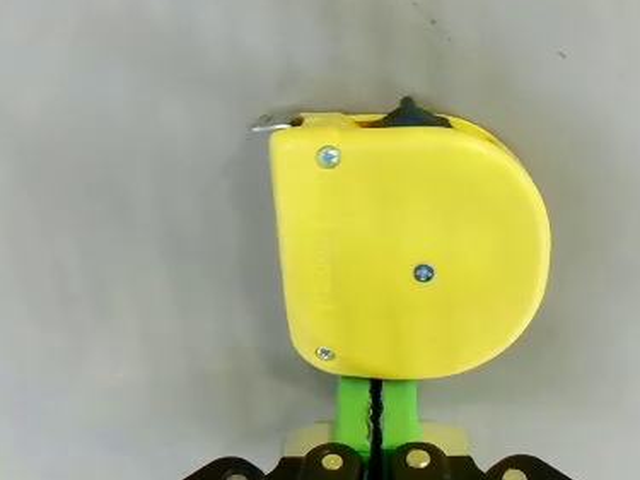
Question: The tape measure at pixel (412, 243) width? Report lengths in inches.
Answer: 2.0 in

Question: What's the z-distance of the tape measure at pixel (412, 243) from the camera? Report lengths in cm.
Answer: 11.2 cm

